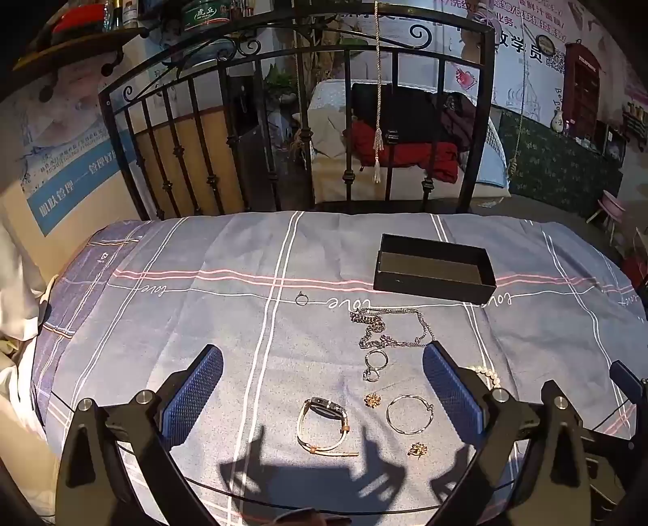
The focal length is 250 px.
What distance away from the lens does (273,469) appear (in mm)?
196

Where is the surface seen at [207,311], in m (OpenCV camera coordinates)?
(-0.178, 0.059, 0.353)

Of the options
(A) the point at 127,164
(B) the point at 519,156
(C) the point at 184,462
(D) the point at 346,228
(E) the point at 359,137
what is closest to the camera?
(C) the point at 184,462

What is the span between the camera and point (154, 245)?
0.492 m

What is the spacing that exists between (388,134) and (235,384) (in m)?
0.618

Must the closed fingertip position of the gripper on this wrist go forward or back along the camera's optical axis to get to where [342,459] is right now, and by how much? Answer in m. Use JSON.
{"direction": "forward", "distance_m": 0.075}

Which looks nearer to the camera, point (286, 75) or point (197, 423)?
point (197, 423)

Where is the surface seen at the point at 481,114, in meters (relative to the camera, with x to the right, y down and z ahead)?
(0.390, -0.392, 0.424)

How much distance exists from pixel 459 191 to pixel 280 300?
3.423 feet

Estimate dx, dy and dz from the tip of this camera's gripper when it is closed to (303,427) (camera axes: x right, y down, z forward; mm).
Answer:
(-22, 136, 106)

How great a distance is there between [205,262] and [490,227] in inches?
23.84

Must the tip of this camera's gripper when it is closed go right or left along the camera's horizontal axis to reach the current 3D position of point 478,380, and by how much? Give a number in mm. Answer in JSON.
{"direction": "right", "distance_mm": 58}

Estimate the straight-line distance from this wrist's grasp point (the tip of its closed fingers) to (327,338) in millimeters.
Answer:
204

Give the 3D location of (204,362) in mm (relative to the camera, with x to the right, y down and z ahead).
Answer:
(-50, 38, 91)

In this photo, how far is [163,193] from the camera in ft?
2.637

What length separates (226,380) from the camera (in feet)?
0.898

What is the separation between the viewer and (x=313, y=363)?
0.299 metres

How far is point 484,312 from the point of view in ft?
1.093

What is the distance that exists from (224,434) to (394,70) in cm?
73.6

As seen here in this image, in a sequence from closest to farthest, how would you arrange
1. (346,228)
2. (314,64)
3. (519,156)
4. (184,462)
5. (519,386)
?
(184,462)
(519,386)
(346,228)
(314,64)
(519,156)

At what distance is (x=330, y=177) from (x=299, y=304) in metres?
0.890

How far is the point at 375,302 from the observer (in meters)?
0.371

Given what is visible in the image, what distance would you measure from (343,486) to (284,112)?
217.9cm

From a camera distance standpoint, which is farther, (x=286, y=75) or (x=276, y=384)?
(x=286, y=75)

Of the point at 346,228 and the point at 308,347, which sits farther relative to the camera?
the point at 346,228

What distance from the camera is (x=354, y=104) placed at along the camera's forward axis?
1.117 meters

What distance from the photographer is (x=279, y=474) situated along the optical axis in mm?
192
